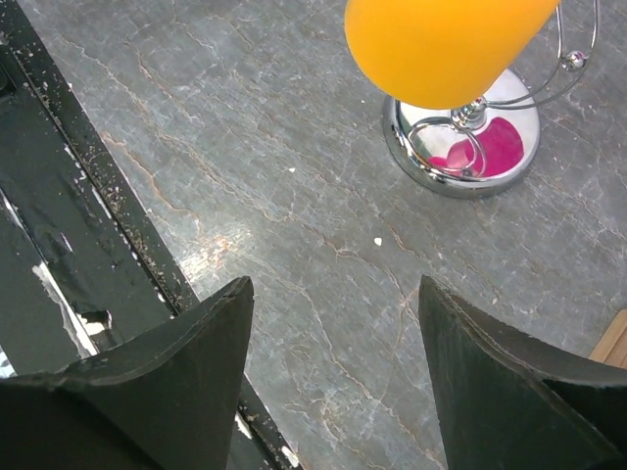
[request] Is the point at 290,220 more distant from the camera than 210 millimetres? Answer yes or no.
[reply] yes
[request] Estimate the camera's range to the point at 446,24. Measure in mm. A rough figure will do.
[reply] About 150 millimetres from the camera.
[request] Between the point at 360,425 and the point at 354,146, what's closest to the camera?
[reply] It's the point at 360,425.
